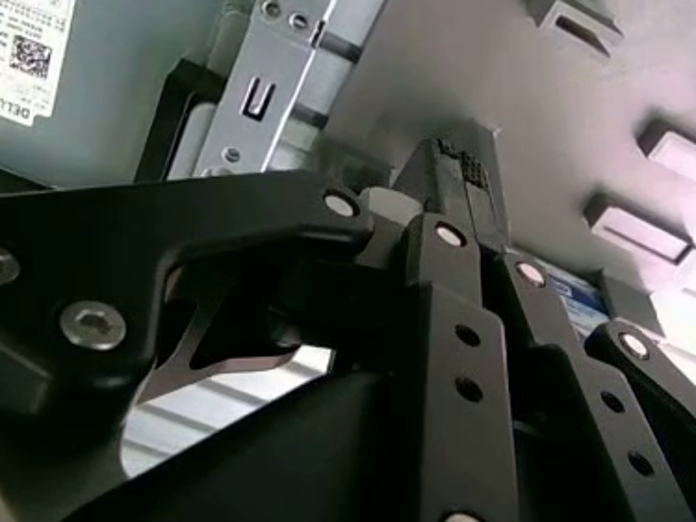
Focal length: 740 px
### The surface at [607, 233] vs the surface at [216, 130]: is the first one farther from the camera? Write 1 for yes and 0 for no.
1

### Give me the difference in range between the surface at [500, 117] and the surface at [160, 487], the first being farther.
28.7 cm

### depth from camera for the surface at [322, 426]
8.1 cm

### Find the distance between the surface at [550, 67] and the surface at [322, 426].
29.5 cm

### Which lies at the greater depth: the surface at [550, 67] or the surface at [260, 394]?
the surface at [260, 394]

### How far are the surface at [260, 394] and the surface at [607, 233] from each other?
23.7 cm

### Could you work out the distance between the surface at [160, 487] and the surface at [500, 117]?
31.4 cm

